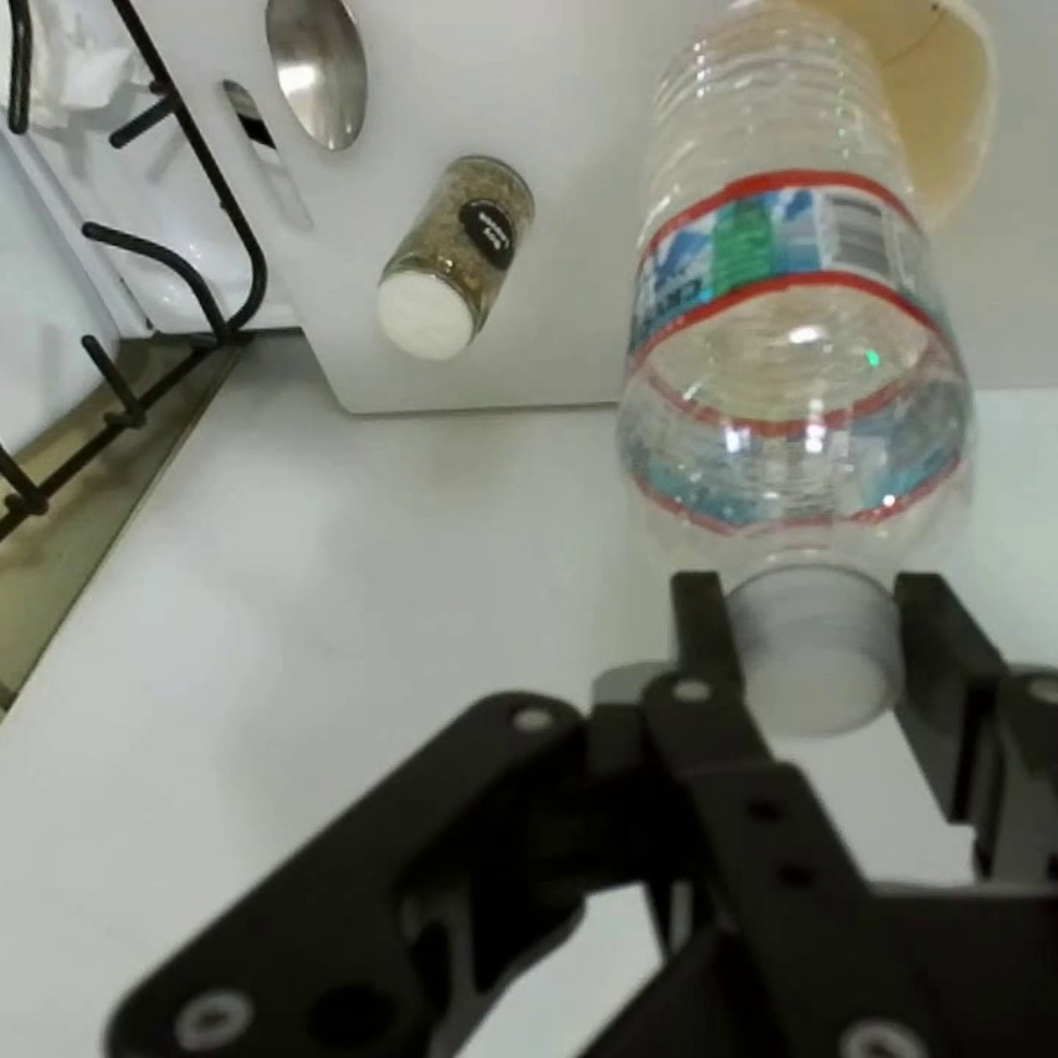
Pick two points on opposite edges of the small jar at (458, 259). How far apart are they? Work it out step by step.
Physical span ≈ 4.0 cm
Edge pixels: (407, 234), (502, 281)
Span in pixels = √((502 − 407)² + (281 − 234)²) = 106 px
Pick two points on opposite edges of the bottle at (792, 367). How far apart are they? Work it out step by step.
Physical span ≈ 5.9 cm
Edge pixels: (629, 357), (966, 378)
Span in pixels = √((966 − 629)² + (378 − 357)²) = 338 px
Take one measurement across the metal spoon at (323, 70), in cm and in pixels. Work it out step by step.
Physical span ≈ 3.7 cm
Edge pixels: (277, 82), (364, 60)
Span in pixels = √((364 − 277)² + (82 − 60)²) = 90 px
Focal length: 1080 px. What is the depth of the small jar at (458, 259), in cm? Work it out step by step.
Distance from the camera = focal length × physical span / span in pixels = 1080 × 4.0 / 106 = 40.8 cm
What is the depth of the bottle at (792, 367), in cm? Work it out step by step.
Distance from the camera = focal length × physical span / span in pixels = 1080 × 5.9 / 338 = 18.9 cm
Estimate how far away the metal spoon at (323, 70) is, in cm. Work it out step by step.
Distance from the camera = focal length × physical span / span in pixels = 1080 × 3.7 / 90 = 44.4 cm
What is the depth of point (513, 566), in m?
0.49
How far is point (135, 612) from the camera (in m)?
0.53
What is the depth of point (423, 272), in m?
0.40
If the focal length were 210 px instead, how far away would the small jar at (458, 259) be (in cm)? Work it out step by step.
Distance from the camera = focal length × physical span / span in pixels = 210 × 4.0 / 106 = 7.9 cm
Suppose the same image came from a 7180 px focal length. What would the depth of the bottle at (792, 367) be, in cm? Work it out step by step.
Distance from the camera = focal length × physical span / span in pixels = 7180 × 5.9 / 338 = 125.3 cm
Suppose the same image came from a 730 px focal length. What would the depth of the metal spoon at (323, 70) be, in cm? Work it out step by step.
Distance from the camera = focal length × physical span / span in pixels = 730 × 3.7 / 90 = 30.0 cm
